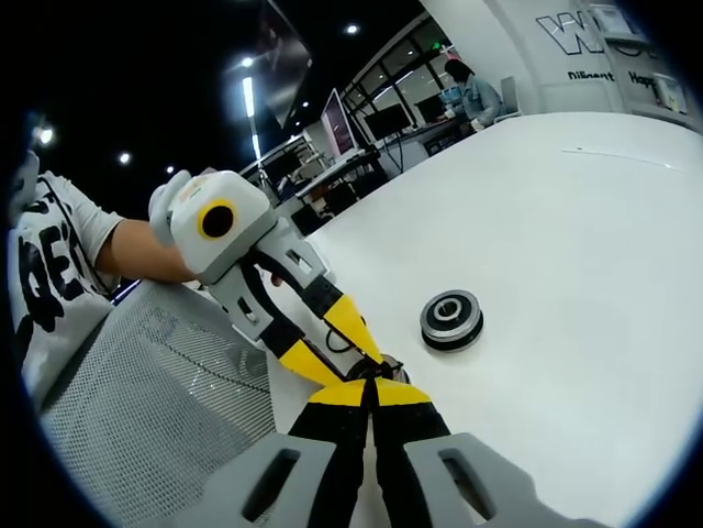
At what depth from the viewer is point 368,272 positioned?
282 mm

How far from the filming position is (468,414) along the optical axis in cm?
9.8

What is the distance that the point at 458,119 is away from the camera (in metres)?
1.68

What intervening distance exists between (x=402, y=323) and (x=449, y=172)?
1.318 feet

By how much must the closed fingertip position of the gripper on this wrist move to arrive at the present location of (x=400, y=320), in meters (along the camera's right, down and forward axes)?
(0.029, -0.020, 0.062)

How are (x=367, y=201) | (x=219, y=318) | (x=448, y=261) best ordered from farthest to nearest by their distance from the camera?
(x=367, y=201) > (x=219, y=318) > (x=448, y=261)

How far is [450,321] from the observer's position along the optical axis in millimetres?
137

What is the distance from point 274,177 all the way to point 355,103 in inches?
98.39

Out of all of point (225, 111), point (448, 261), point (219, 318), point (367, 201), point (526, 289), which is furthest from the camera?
point (225, 111)

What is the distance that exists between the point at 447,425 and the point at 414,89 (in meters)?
4.26

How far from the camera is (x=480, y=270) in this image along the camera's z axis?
18.2 cm

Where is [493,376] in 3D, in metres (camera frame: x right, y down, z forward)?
(0.076, 0.060, 0.107)

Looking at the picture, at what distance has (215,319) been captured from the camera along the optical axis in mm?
272

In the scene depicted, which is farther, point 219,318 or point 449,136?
point 449,136

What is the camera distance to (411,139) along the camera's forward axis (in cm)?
173.8

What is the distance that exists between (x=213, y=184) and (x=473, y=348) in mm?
196

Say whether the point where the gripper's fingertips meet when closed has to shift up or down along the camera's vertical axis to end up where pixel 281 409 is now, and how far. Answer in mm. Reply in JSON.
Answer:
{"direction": "down", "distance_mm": 58}

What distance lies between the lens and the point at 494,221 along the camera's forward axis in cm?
22.4

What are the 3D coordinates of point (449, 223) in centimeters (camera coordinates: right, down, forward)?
(11.2, -5.8, 27.3)

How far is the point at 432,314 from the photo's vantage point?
5.98 inches

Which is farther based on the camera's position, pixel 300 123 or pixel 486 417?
pixel 300 123

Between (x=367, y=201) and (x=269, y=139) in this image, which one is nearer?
(x=367, y=201)

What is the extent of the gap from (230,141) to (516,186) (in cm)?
454.2

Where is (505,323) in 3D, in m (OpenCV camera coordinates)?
(0.096, 0.035, 0.129)

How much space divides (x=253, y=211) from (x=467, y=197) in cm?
29.1

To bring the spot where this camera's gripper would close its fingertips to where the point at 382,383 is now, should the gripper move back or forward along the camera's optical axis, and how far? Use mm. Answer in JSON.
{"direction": "back", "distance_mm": 23}

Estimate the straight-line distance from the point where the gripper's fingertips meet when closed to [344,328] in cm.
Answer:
3.3
